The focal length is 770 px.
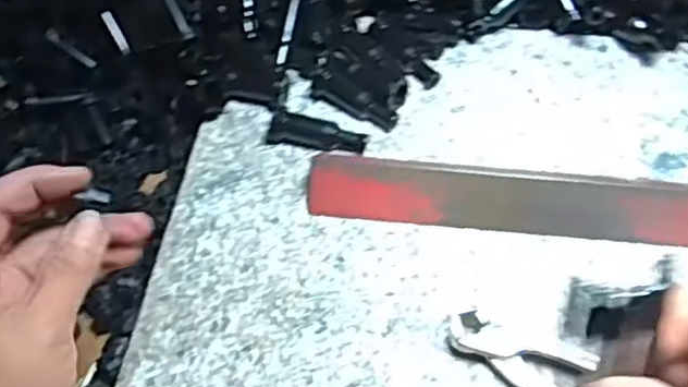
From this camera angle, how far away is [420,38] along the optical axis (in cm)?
57.1

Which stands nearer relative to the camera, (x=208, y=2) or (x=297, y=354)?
(x=297, y=354)

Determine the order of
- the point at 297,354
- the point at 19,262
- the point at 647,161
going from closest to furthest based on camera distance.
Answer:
the point at 19,262 < the point at 297,354 < the point at 647,161

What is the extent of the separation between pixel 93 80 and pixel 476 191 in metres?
0.285

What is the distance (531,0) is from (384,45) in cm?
11.8

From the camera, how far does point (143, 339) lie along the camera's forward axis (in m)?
0.449

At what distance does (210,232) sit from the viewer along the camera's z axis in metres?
0.492

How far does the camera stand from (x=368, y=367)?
0.433m

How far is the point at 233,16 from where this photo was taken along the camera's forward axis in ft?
1.853

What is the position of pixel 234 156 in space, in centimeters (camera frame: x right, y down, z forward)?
(-7.4, -2.5, 53.0)

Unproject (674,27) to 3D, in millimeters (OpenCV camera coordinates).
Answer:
(229, -114, 534)

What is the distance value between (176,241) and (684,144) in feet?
1.129

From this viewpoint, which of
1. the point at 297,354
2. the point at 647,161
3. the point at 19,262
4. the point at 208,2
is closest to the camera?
the point at 19,262

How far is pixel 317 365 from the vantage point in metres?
0.435

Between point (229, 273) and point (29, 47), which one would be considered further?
point (29, 47)

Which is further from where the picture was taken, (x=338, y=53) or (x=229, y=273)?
(x=338, y=53)

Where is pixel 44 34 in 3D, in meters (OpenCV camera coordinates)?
(-0.211, -0.112, 0.555)

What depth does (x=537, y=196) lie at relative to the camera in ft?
1.583

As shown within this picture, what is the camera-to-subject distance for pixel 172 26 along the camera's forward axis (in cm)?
55.9

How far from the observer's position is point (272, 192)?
0.509 metres

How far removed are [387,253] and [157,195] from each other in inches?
6.21

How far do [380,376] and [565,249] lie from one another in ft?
0.458

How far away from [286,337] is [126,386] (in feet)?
0.303
